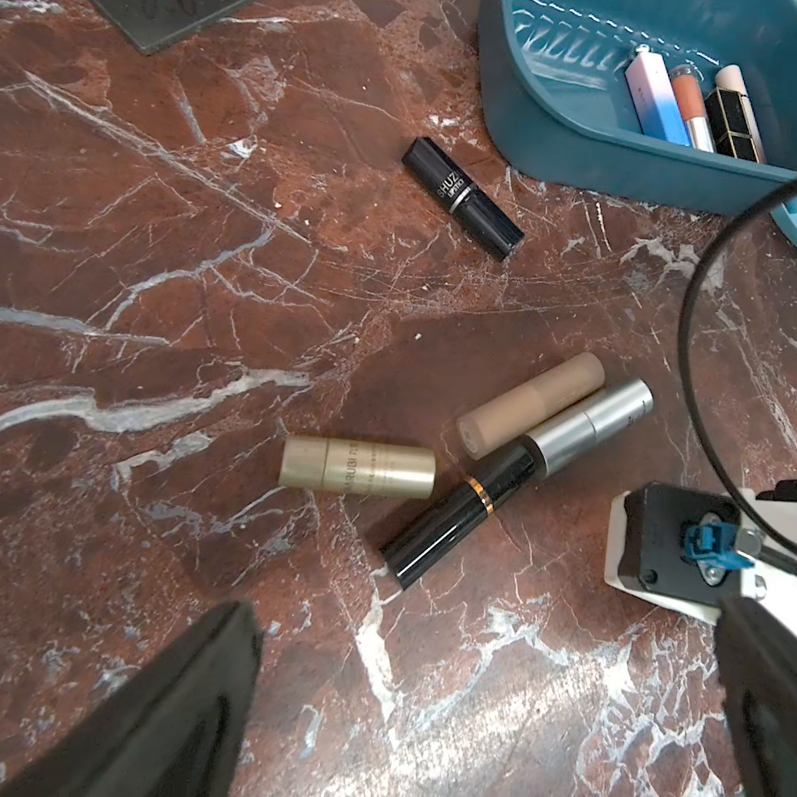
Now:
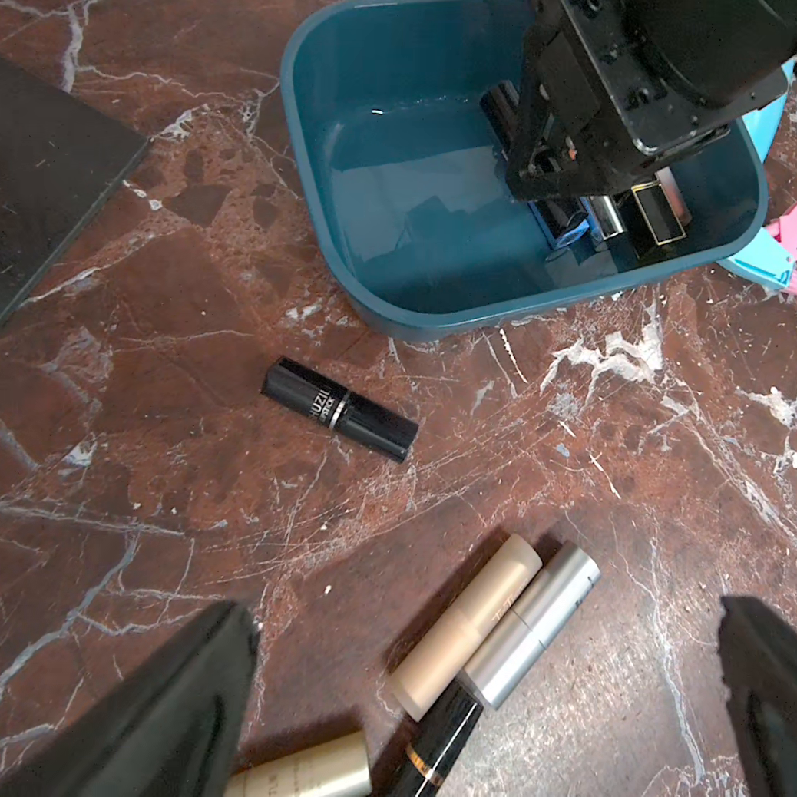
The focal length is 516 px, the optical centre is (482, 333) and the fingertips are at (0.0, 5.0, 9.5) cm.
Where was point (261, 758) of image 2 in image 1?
[339, 436]
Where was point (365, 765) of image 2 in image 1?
[432, 471]
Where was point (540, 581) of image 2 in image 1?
[603, 392]
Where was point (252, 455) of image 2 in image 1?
[379, 209]
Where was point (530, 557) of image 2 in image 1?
[598, 371]
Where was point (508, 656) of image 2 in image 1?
[569, 437]
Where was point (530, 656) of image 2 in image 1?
[587, 445]
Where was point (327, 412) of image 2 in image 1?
[453, 192]
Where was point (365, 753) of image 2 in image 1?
[434, 463]
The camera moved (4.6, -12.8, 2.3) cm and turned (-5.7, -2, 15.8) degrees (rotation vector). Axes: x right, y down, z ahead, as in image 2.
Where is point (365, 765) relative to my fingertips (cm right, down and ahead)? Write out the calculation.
In image 1: (432, 471)
Lens distortion: small
Corrected for the turn = (432, 471) rotated by (5.7, 2, -15.8) degrees = (482, 423)
Shift in y = 423 − 765 = -342 px
Pixels from centre = 423 − 333 = 90 px
Depth = (focal length × move down − pixels from centre × move ahead) ÷ shift = (516 × (-12.8) − 90 × 2.3) ÷ (-342) = (-6604.8 − 207) ÷ (-342) = -6811.8 ÷ (-342) = 19.9 cm
Right of the camera ≈ -4.5 cm
Down from the camera ≈ 15.6 cm
From the fingertips = (right, down, depth) − fingertips = (-4.5, 15.6, 19.9) − (0.0, 5.0, 9.5) = (-4.5, 10.6, 10.4) cm
Is that point where the fingertips would close? no
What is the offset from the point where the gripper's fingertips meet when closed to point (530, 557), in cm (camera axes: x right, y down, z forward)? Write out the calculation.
In image 1: (598, 371)
Lens distortion: small
Corrected for the turn = (598, 371) rotated by (5.7, 2, -15.8) degrees = (616, 285)
Shift in y = 285 − 557 = -272 px
Pixels from centre = 285 − 333 = -48 px
Depth = (focal length × move down − pixels from centre × move ahead) ÷ shift = (516 × (-12.8) − (-48) × 2.3) ÷ (-272) = (-6604.8 − (-110.4)) ÷ (-272) = -6494.4 ÷ (-272) = 23.9 cm
Right of the camera ≈ 2.2 cm
Down from the camera ≈ 9.7 cm
From the fingertips = (right, down, depth) − fingertips = (2.2, 9.7, 23.9) − (0.0, 5.0, 9.5) = (2.2, 4.7, 14.4) cm
Is that point where the fingertips would close? no
